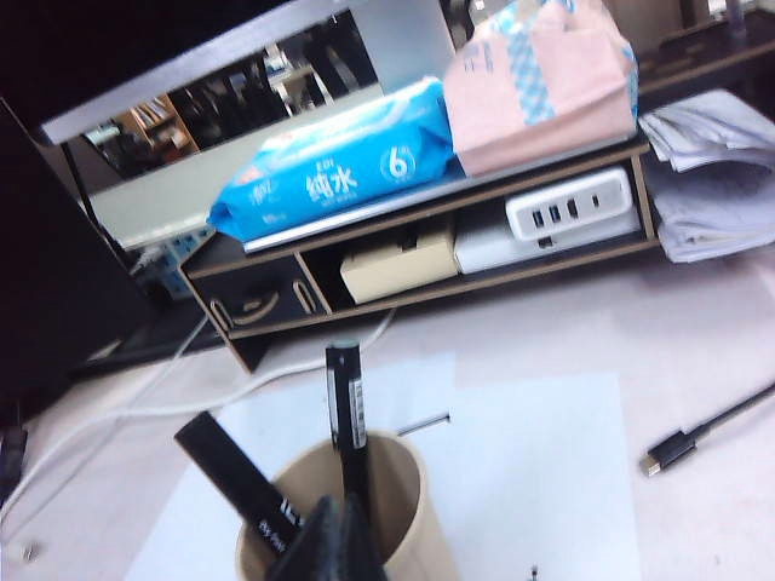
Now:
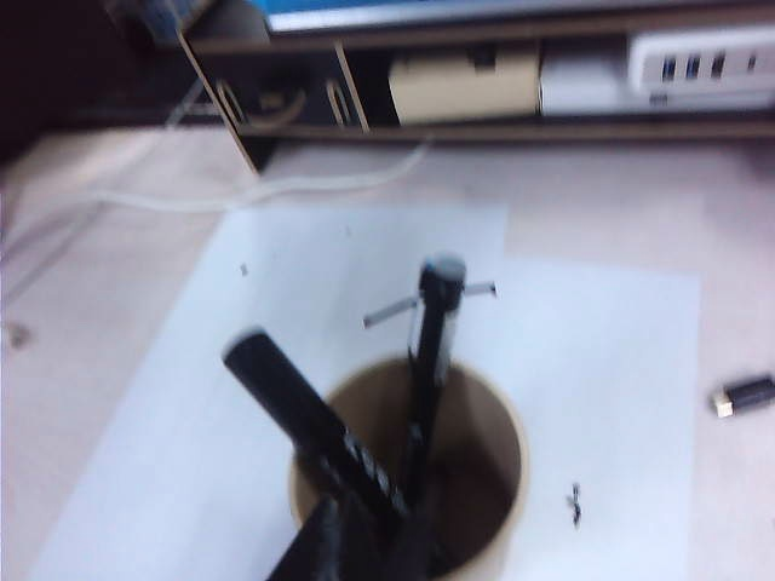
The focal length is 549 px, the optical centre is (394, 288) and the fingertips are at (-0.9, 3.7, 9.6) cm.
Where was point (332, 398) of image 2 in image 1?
[275, 480]
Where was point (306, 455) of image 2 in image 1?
[250, 525]
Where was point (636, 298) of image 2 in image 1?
[566, 399]
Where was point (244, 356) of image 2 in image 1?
[191, 432]
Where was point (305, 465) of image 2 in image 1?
[250, 536]
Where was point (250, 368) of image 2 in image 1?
[197, 442]
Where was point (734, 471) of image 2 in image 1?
[672, 520]
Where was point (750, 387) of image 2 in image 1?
[668, 443]
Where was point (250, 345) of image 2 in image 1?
[196, 421]
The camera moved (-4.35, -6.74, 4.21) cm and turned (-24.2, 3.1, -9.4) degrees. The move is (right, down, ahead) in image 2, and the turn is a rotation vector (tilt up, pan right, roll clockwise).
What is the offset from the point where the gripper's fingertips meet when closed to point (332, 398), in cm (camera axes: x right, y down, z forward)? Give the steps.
Match in image 1: (275, 480)
Lens distortion: small
With the camera's turn undone = (275, 480) rotated by (24.2, -3.1, 9.4) degrees = (239, 219)
Shift in y = 219 - 398 = -179 px
Pixels from centre = 219 - 288 = -69 px
Depth = (focal length * move down - pixels from centre * move ahead) / shift = (549 * (-6.74) - (-69) * 4.21) / (-179) = (-3700.26 - (-290.49)) / (-179) = -3409.77 / (-179) = 19.0 cm
Right of the camera = (x - centre x) * depth / focal length = (332 - 394) * 19.0 / 549 = -2.1 cm
Down from the camera = (y - centre y) * depth / focal length = (398 - 288) * 19.0 / 549 = 3.8 cm
Offset = (right, down, depth) - fingertips = (-2.1, 3.8, 19.0) - (-0.9, 3.7, 9.6) = (-1.2, 0.1, 9.4) cm
Would closing now pinch that exact spot? no
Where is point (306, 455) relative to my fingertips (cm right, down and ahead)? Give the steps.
Match in image 1: (250, 525)
Lens distortion: small
With the camera's turn undone = (250, 525) rotated by (24.2, -3.1, 9.4) degrees = (213, 256)
Shift in y = 256 - 455 = -199 px
Pixels from centre = 256 - 288 = -32 px
Depth = (focal length * move down - pixels from centre * move ahead) / shift = (549 * (-6.74) - (-32) * 4.21) / (-199) = (-3700.26 - (-134.72)) / (-199) = -3565.54 / (-199) = 17.9 cm
Right of the camera = (x - centre x) * depth / focal length = (306 - 394) * 17.9 / 549 = -2.9 cm
Down from the camera = (y - centre y) * depth / focal length = (455 - 288) * 17.9 / 549 = 5.4 cm
Offset = (right, down, depth) - fingertips = (-2.9, 5.4, 17.9) - (-0.9, 3.7, 9.6) = (-2.0, 1.7, 8.3) cm
Would closing now pinch that exact spot? no
